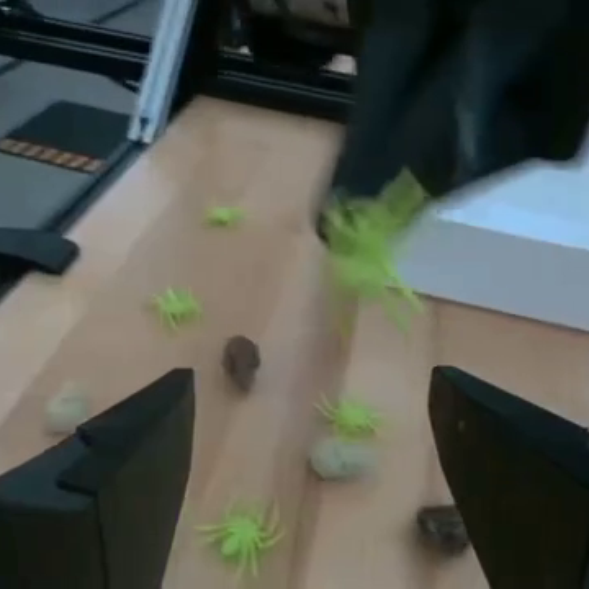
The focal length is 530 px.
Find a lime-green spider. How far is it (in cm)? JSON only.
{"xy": [247, 532], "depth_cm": 20.2}
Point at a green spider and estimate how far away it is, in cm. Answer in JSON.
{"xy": [354, 418], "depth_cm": 24.5}
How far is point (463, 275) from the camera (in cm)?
30.0
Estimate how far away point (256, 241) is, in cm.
34.4
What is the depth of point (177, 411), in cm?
8.9
